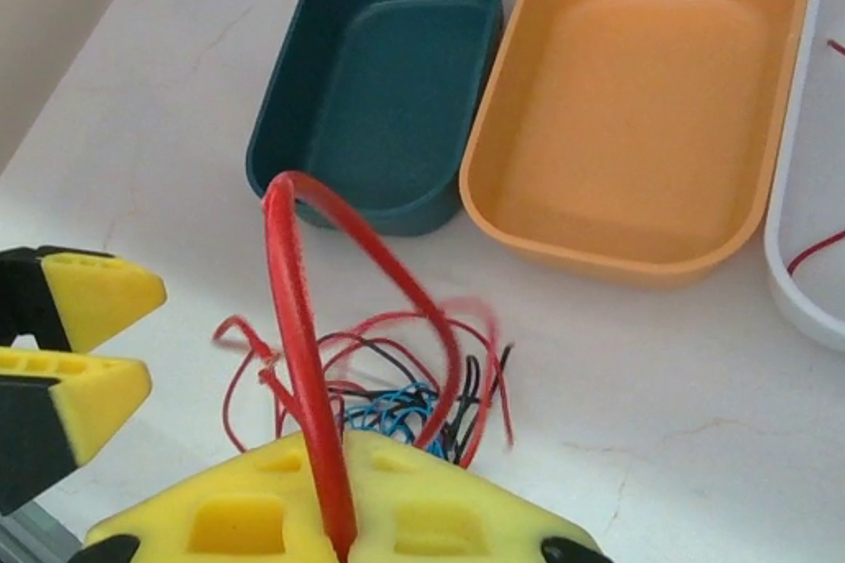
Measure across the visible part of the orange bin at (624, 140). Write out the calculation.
Real size ≈ 16.6 cm
Edge pixels: (496, 61), (784, 119)
Size in the image = sqrt((784 - 496)^2 + (119 - 61)^2) = 294 px
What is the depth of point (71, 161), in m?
0.659
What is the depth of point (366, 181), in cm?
50.3
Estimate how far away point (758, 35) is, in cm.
42.2
